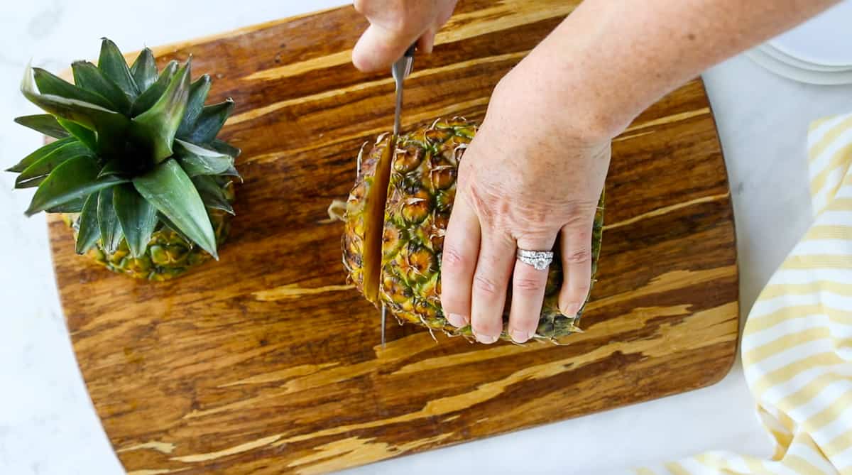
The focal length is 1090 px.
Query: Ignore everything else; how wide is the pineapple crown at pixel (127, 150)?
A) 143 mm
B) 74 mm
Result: A
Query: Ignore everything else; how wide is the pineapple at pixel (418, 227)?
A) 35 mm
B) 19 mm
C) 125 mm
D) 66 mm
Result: C
